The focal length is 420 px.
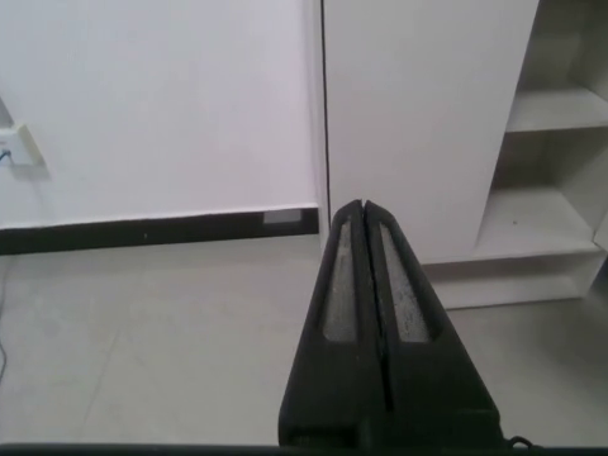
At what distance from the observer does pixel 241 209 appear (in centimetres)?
75.2

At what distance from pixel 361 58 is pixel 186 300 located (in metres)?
0.475

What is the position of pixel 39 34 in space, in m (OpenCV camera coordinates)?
(-0.356, -0.261, 0.580)

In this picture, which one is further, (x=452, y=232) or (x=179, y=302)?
(x=179, y=302)

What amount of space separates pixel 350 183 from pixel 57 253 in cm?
59.5

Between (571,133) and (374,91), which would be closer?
(374,91)

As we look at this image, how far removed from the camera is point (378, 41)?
384mm

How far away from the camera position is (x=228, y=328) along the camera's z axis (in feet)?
2.114

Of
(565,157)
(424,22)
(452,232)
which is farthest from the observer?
(565,157)

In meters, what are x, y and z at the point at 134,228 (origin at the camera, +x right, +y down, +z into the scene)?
(-0.302, 0.001, 0.758)

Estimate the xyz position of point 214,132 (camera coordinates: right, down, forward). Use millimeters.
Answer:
(-141, -151, 666)

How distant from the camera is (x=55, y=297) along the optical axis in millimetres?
710

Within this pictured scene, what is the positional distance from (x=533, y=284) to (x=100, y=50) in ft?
2.476

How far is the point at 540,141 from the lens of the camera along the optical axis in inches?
27.18

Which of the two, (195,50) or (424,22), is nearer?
(424,22)

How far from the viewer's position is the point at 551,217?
624mm

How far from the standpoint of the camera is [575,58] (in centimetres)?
60.0

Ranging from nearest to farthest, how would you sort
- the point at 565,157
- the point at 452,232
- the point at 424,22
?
the point at 424,22 → the point at 452,232 → the point at 565,157

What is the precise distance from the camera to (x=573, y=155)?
2.030 ft

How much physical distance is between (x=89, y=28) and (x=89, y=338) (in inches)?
17.57

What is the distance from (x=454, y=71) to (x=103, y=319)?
0.615m

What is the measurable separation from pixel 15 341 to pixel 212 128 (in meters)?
0.444

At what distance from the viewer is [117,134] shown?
2.178 feet
